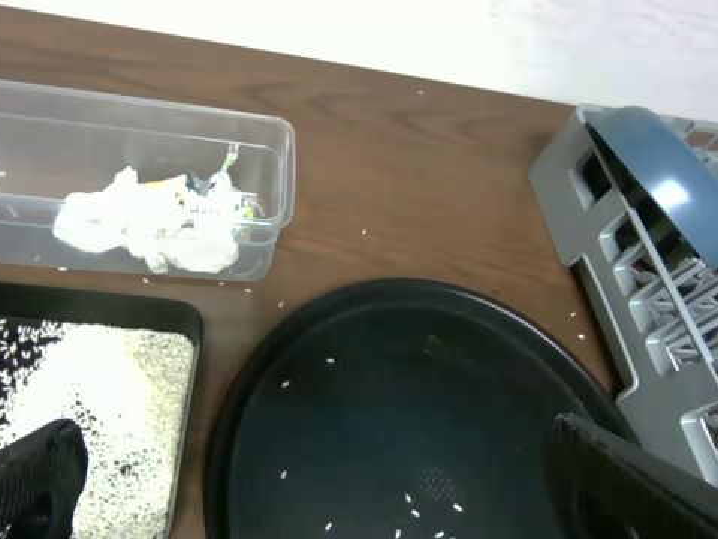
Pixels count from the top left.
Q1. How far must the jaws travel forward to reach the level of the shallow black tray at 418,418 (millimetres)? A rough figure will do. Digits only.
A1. 239

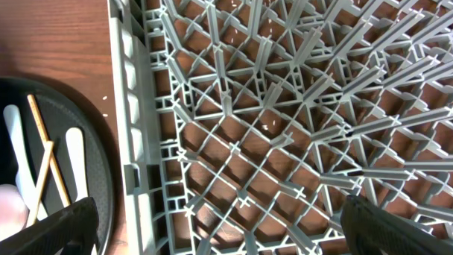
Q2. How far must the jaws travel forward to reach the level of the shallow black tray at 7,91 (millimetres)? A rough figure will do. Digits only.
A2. 266

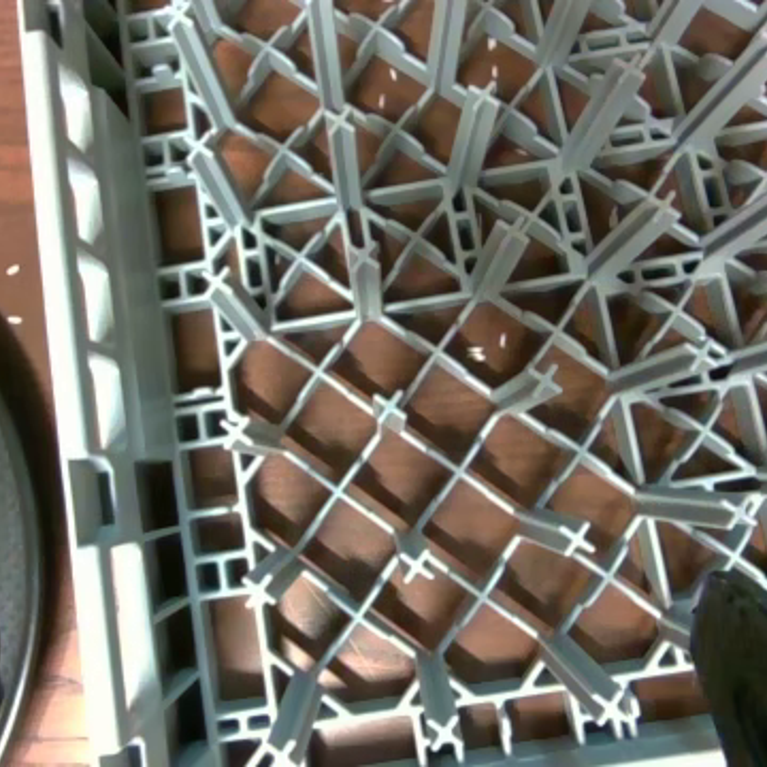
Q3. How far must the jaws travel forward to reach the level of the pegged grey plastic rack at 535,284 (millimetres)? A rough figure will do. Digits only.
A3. 235

